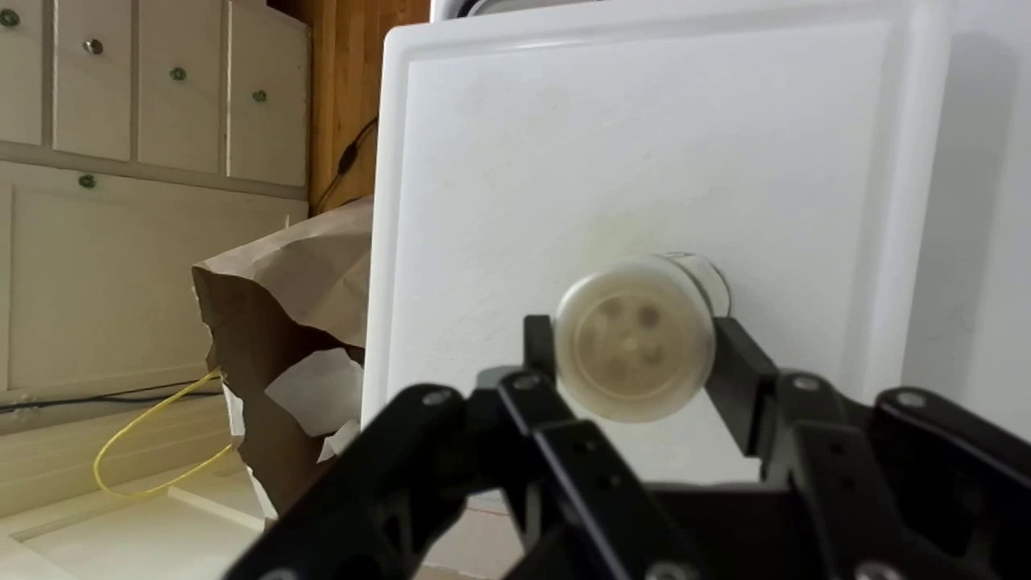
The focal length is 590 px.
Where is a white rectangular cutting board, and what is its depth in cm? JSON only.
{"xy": [610, 130], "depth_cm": 29.3}
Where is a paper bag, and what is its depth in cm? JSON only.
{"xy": [284, 287], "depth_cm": 52.8}
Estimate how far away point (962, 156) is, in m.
0.254
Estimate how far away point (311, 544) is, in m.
0.082
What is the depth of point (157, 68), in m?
1.389
